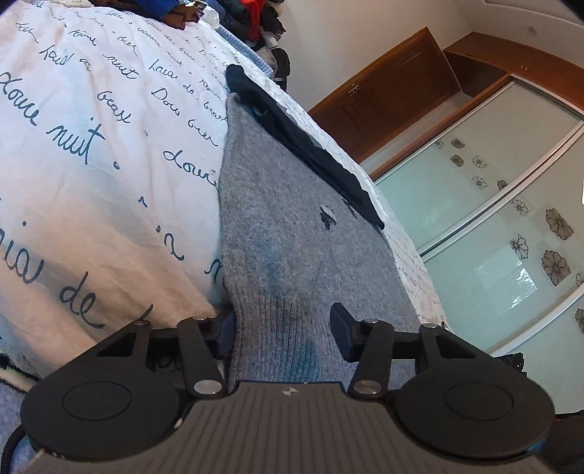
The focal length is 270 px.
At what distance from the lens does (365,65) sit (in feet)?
7.47

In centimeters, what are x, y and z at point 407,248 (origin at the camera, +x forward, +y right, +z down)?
(88.3, 41.4, 1.6)

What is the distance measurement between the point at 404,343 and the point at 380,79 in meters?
3.00

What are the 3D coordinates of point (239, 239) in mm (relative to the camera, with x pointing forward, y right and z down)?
(165, -30, -3)

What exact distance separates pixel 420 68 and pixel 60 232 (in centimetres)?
327.1

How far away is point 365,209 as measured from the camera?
574mm

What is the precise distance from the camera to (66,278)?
0.08 meters

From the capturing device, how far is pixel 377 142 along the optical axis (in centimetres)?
292.6

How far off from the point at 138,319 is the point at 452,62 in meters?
3.44

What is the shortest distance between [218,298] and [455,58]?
3.28 meters

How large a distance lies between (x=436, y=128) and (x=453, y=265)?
3.578ft

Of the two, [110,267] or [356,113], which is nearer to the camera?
[110,267]

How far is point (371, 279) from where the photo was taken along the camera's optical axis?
13.27 inches

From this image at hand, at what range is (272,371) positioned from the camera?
0.12 metres

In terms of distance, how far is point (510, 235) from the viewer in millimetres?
1058

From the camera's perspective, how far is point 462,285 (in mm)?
1162

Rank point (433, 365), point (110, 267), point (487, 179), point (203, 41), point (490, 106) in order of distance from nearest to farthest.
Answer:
point (433, 365), point (110, 267), point (203, 41), point (487, 179), point (490, 106)

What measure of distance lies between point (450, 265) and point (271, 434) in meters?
1.48

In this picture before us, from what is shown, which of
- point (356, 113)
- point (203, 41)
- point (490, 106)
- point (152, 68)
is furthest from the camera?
point (356, 113)

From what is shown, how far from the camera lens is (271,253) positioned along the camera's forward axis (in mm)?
180

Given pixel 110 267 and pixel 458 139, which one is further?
pixel 458 139

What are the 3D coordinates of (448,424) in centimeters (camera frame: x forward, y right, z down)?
(4.3, 3.5, 4.0)

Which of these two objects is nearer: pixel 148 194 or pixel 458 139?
pixel 148 194
